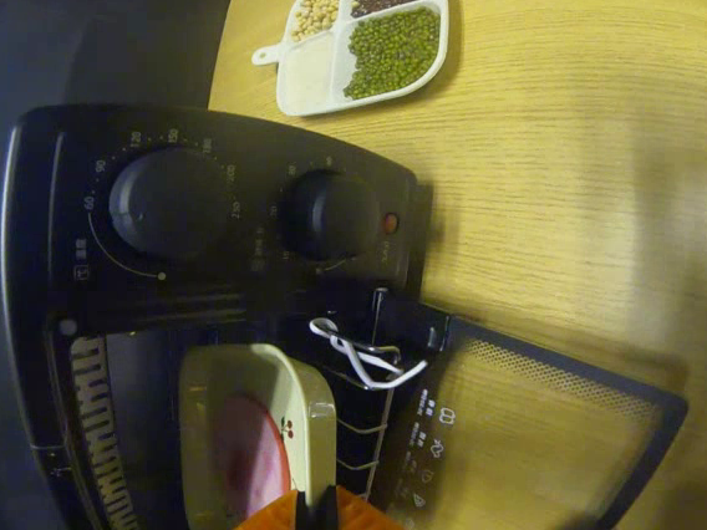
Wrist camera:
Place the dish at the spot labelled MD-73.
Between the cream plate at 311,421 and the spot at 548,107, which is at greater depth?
the spot at 548,107
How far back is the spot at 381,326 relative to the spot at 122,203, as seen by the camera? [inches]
3.5 in
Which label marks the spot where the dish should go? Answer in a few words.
MD-73
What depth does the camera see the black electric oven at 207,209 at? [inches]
4.3 in
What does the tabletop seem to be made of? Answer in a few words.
Wood, or a wood-look surface
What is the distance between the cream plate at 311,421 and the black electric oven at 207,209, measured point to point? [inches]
3.3 in
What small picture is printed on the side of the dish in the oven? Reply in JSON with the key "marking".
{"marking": "red cherries"}
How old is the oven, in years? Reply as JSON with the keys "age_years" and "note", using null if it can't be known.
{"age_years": null, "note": "The photo can't show how old the oven is."}
